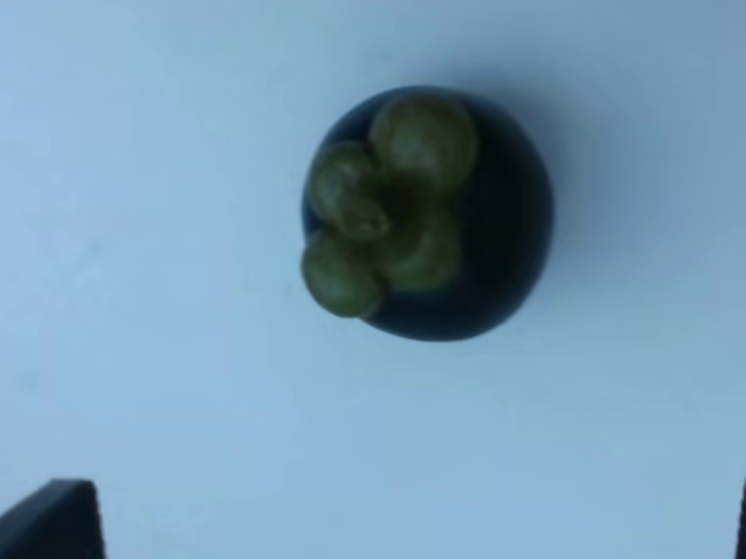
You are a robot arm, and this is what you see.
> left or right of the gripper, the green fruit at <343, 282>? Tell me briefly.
left
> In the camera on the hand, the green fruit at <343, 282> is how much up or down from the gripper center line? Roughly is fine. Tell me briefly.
Jog 10 millimetres up.
